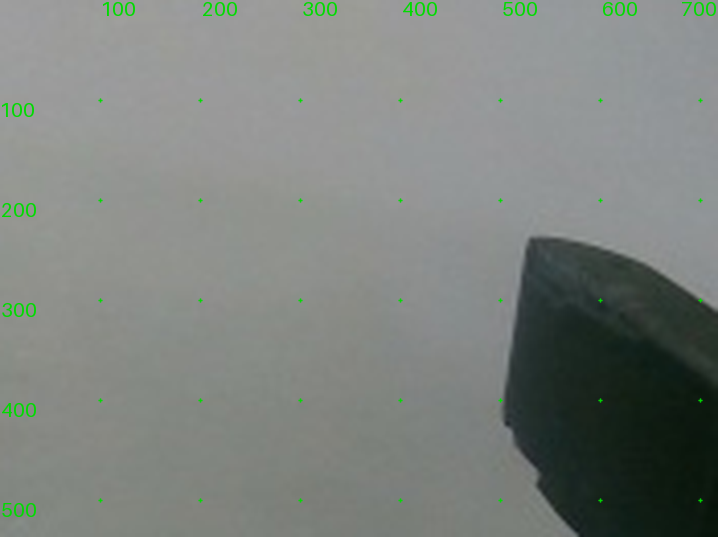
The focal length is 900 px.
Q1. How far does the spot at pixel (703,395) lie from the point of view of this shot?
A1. 3.1 inches.

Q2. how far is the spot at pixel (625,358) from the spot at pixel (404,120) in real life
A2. 5.1 inches.

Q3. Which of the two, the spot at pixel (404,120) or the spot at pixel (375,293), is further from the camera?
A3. The spot at pixel (404,120).

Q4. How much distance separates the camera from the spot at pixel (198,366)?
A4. 6.6 inches.

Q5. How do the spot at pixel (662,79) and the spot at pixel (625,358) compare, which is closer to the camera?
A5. The spot at pixel (625,358).

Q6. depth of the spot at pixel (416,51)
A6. 8.9 inches.

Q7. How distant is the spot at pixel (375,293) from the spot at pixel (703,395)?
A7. 4.2 inches.

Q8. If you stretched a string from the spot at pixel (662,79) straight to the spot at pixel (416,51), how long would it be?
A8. 2.3 inches.

